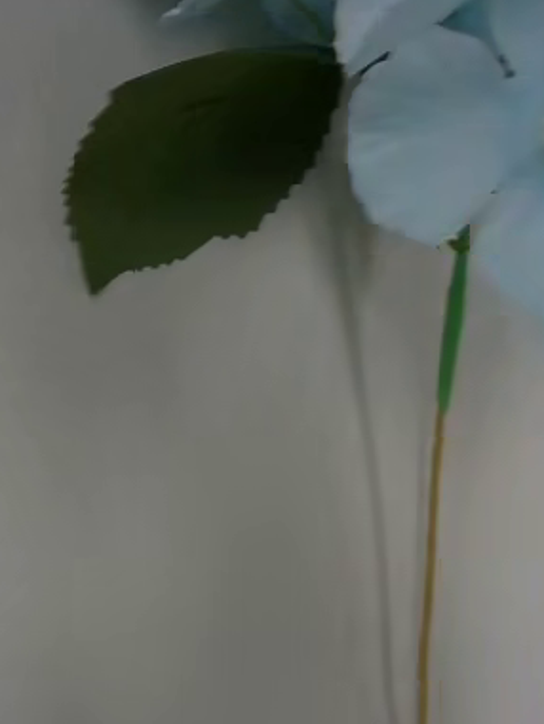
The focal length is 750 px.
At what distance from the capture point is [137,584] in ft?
0.620

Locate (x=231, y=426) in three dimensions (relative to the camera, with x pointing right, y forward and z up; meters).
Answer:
(-0.011, 0.200, -0.018)

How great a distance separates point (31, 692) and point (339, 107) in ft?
0.568

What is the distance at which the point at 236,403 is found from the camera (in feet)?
0.657

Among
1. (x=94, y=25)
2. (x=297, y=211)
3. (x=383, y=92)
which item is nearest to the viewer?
(x=383, y=92)

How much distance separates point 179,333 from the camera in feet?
0.634

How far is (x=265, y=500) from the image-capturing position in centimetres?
20.5

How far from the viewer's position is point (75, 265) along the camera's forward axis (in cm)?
18.2

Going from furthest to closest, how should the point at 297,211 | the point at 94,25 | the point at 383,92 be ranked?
the point at 297,211
the point at 94,25
the point at 383,92

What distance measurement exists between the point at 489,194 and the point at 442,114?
0.049ft

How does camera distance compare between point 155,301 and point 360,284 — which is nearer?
point 155,301

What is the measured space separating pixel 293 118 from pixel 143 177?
0.043 meters

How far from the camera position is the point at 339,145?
0.212 metres

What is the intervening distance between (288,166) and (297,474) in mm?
83

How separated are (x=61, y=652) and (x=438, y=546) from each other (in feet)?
0.386

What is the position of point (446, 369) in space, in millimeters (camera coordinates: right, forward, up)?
(53, 230, -3)

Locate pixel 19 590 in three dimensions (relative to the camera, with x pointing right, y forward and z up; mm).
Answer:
(-61, 176, -55)

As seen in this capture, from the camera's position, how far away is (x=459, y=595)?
23.6 centimetres

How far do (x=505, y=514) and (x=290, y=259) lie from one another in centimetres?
11.2

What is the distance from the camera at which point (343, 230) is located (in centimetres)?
21.3

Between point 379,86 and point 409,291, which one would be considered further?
point 409,291

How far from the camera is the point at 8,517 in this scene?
0.175 meters

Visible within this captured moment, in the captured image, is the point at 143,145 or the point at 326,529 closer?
the point at 143,145
